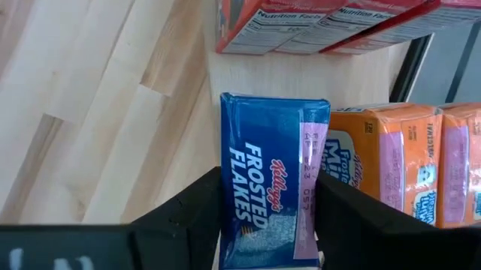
Prompt: Work out how much the end effector should move sideways and vertically to point at the orange boxes near 406,160. Reply in plain English.
Response: Lining the jaws up with the orange boxes near 406,160 requires a translation of 67 mm right and 5 mm up.

Prompt: How far forward, along the gripper's axis, is the orange boxes near 406,160 from the tips of the jaws? Reply in plain English.
Response: Ignoring sideways offset, the orange boxes near 406,160 are ahead of the fingertips along the tool axis by 7 mm.

